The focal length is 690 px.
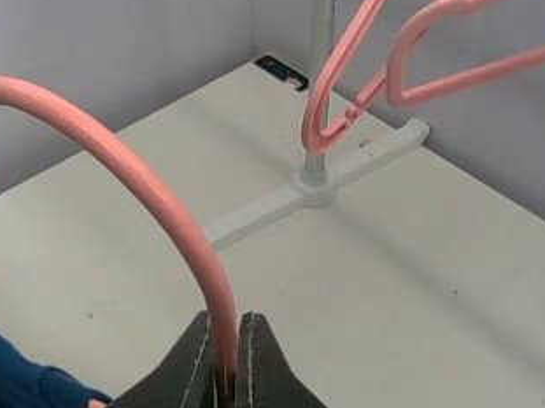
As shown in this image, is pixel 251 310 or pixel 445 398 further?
pixel 251 310

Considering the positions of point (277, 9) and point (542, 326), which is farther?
point (277, 9)

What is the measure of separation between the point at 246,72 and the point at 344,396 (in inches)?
22.80

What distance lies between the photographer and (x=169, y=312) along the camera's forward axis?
0.761m

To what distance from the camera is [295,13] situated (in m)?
1.019

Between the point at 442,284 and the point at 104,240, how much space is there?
40.7 centimetres

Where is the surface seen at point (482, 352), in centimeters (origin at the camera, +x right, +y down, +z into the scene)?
(22.1, 15.7, 71.5)

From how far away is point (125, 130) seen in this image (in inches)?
39.14

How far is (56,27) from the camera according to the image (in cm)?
87.3

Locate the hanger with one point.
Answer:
(106, 154)

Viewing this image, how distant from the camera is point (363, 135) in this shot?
3.172ft

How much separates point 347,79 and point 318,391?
1.634 feet

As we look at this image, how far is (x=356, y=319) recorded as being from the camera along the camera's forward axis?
0.748m

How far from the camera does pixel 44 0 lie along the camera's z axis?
0.844 metres

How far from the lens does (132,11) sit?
3.075 ft

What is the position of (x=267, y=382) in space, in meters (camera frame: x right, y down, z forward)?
(-0.001, 0.026, 0.100)

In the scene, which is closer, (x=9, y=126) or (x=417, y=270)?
(x=417, y=270)

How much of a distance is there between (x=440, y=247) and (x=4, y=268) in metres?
0.521
